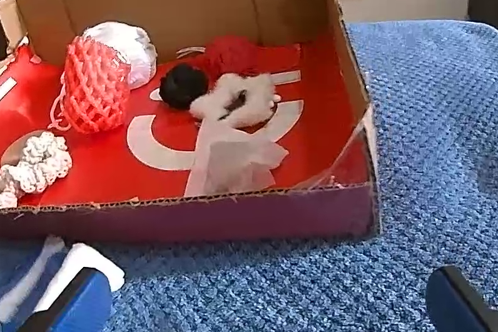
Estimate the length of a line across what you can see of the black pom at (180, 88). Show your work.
True span ≈ 3.8 cm
Opposite edges: (166, 103), (199, 69)
Span in the image = √((199 − 166)² + (103 − 69)²) = 47 px
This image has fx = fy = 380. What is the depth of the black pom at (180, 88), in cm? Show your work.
Depth = focal length × true span / span in the image = 380 × 3.8 / 47 = 30.7 cm
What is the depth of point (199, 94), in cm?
29.9
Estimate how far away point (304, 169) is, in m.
0.220
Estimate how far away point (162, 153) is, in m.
0.258
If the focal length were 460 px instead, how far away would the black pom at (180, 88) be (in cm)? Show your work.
Depth = focal length × true span / span in the image = 460 × 3.8 / 47 = 37.2 cm
